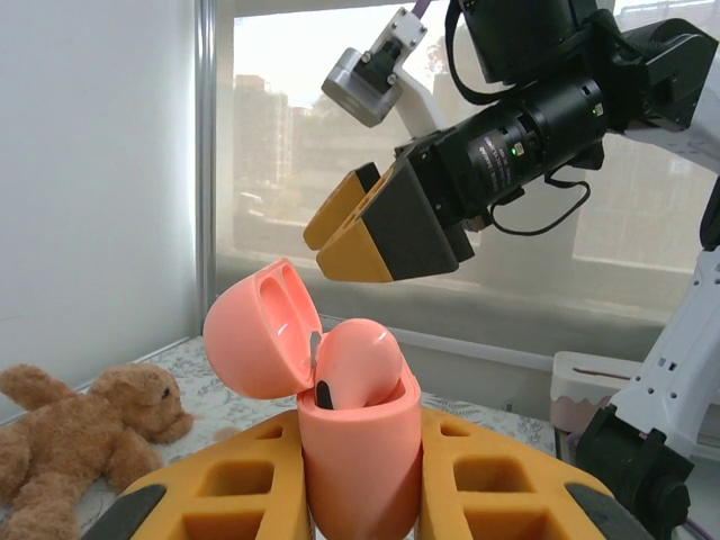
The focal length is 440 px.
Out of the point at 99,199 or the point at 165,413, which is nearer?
the point at 165,413

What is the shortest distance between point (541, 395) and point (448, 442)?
830mm

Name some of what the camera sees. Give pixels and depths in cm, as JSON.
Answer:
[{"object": "open coral case", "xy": [360, 451], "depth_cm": 6.8}, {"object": "orange-pink earbud", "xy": [358, 358], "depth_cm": 7.4}]

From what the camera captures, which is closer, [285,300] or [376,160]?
[285,300]

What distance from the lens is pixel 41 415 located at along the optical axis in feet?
1.561

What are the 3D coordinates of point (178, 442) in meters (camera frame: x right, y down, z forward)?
(-0.237, 0.231, 0.589)

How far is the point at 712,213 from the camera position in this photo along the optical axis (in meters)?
0.432

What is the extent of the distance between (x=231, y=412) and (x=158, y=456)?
0.156 meters

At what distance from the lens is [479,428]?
0.266ft

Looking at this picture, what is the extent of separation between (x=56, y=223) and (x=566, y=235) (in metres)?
0.835

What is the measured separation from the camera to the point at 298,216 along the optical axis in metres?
0.923

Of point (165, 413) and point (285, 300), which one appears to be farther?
point (165, 413)

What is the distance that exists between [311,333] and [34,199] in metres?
0.731

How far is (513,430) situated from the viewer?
0.670 m

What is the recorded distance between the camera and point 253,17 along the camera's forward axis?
2.844ft

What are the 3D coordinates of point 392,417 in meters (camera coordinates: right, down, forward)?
(0.006, 0.023, 0.068)

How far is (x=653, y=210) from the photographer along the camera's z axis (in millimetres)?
714

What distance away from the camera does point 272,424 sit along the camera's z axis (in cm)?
8.4
